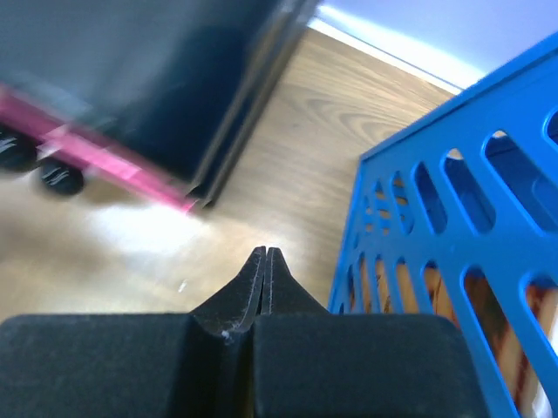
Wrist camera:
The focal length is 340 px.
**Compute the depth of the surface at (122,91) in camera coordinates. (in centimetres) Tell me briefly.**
About 8.6 cm.

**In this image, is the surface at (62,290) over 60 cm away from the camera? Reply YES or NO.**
NO.

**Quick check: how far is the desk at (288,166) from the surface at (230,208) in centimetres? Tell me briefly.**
About 5.8 cm apart.

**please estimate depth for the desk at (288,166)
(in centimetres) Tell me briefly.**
Somewhere near 27.9 cm.

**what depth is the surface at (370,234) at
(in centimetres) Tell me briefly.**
Maybe 22.9 cm.

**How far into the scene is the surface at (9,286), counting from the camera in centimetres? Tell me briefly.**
It's 24.6 cm away.

